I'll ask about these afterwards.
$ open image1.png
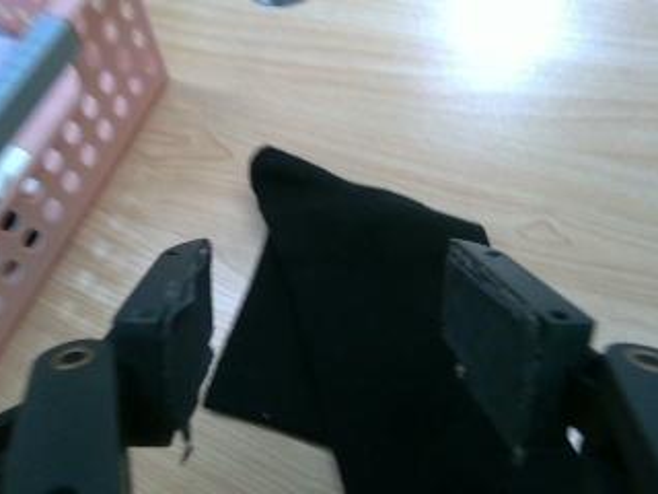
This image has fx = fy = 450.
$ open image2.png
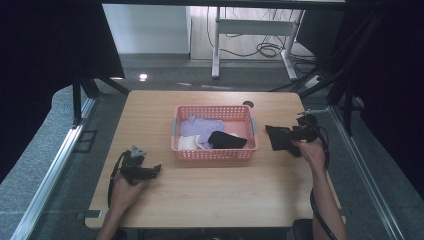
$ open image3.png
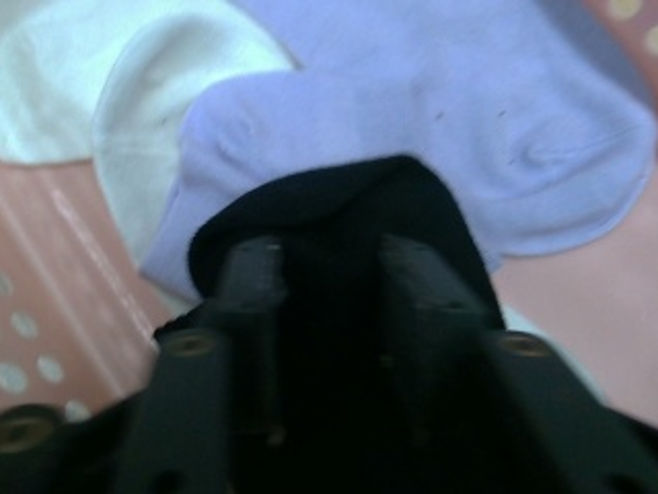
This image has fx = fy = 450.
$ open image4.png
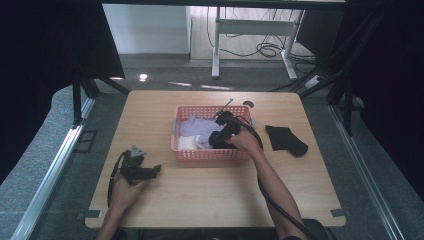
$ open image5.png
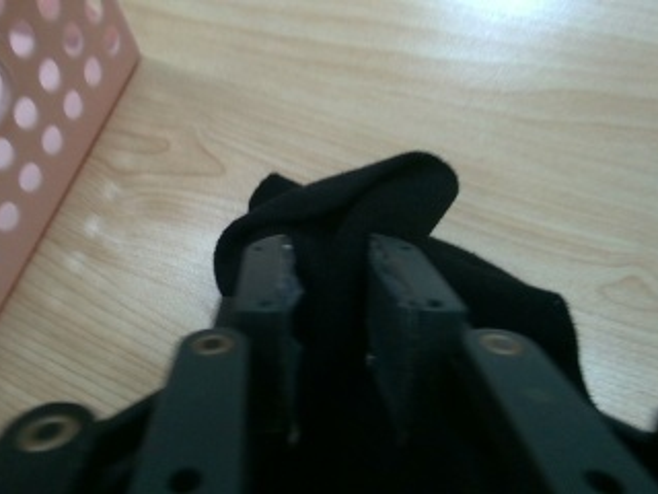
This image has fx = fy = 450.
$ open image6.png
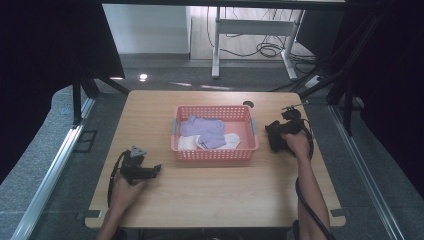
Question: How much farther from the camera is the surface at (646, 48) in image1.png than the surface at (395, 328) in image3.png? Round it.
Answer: 0.16 meters

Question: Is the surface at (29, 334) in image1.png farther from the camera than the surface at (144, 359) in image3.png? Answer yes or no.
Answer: Yes

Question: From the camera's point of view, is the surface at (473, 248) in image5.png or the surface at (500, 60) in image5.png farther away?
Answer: The surface at (500, 60) in image5.png

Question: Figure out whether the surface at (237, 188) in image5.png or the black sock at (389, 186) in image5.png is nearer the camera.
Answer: The black sock at (389, 186) in image5.png

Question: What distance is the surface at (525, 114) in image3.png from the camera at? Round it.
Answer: Approximately 0.15 meters

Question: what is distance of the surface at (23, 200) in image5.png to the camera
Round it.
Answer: Approximately 0.14 meters

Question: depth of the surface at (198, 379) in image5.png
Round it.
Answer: Approximately 0.06 meters

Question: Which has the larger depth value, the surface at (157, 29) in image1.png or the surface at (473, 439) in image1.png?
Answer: The surface at (157, 29) in image1.png

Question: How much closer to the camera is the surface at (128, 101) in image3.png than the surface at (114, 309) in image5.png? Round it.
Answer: 0.02 meters

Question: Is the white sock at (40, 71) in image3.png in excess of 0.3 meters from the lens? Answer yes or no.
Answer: No

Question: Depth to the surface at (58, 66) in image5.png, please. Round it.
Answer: Approximately 0.14 meters

